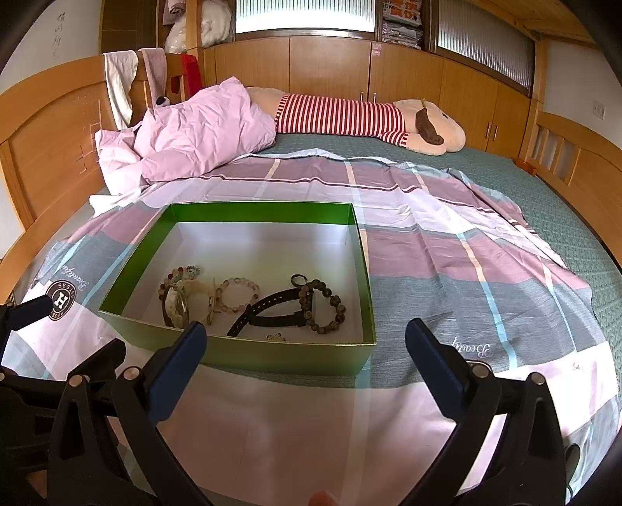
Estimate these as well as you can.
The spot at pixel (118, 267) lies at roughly 31.6 centimeters from the camera.
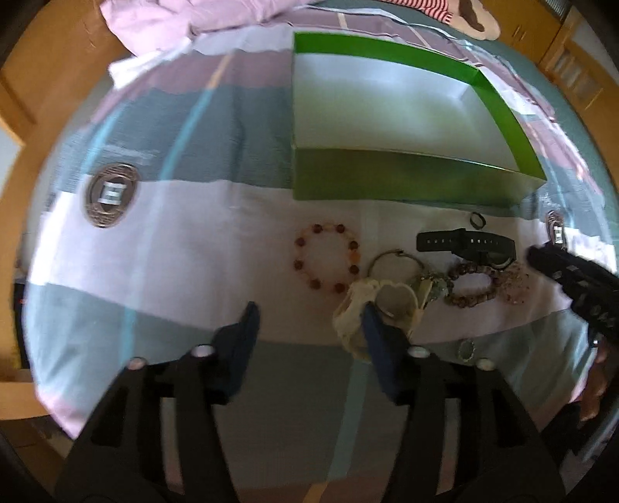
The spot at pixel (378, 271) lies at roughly 19.2 centimeters from the camera.
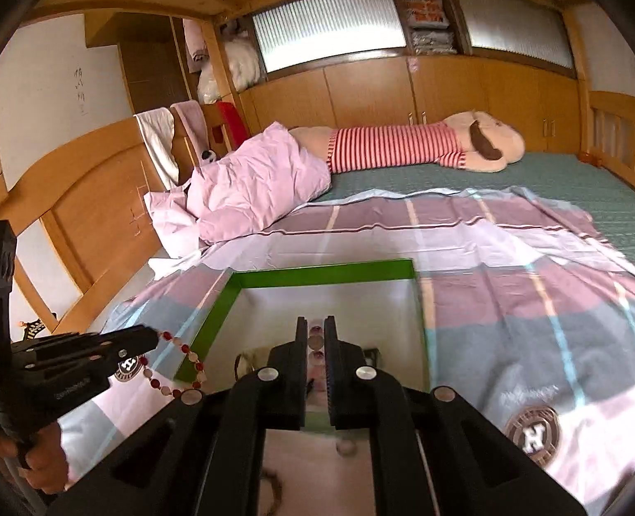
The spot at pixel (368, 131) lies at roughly 91.3 centimeters from the camera.
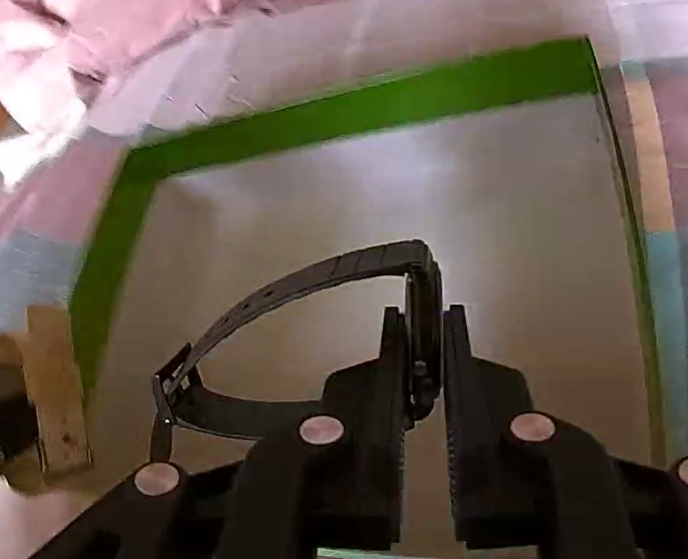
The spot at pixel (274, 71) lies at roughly 42.8 centimeters from the camera.
